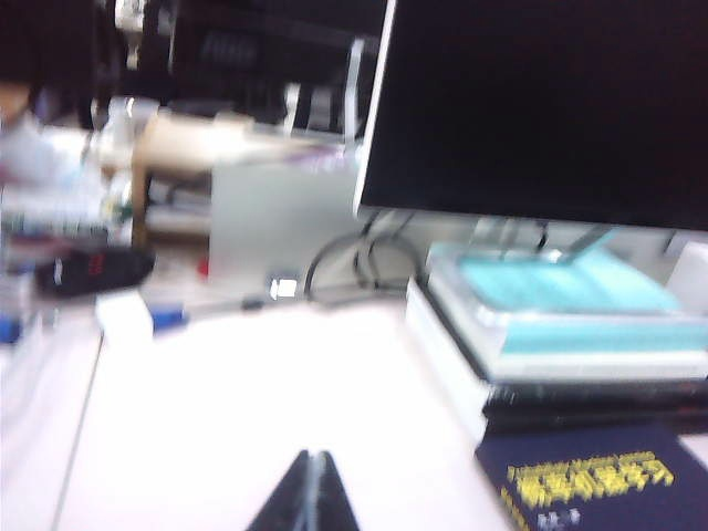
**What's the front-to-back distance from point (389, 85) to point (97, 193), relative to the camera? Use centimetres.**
20.4 cm

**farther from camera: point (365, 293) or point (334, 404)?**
point (365, 293)

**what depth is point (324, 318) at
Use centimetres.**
57.9 cm

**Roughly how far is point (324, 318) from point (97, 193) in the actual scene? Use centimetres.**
29.7 cm

